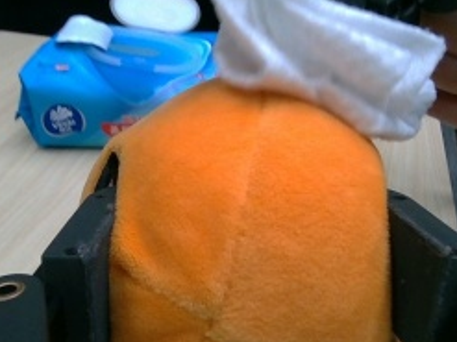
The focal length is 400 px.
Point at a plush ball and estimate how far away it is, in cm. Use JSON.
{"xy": [250, 285], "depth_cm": 6.8}
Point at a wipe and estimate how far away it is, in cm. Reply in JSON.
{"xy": [306, 47], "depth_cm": 9.1}
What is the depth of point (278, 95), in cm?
8.3
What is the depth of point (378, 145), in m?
0.359
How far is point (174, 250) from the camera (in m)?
0.072
